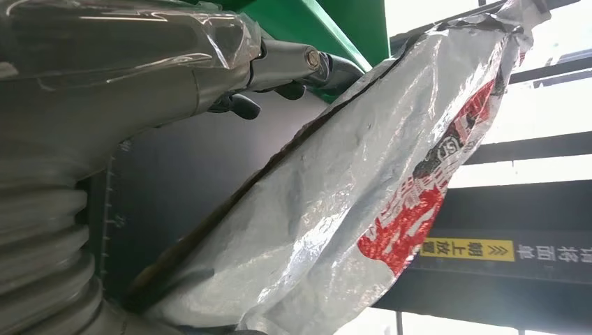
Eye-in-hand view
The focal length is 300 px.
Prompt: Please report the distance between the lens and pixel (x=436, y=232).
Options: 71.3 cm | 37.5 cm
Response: 37.5 cm

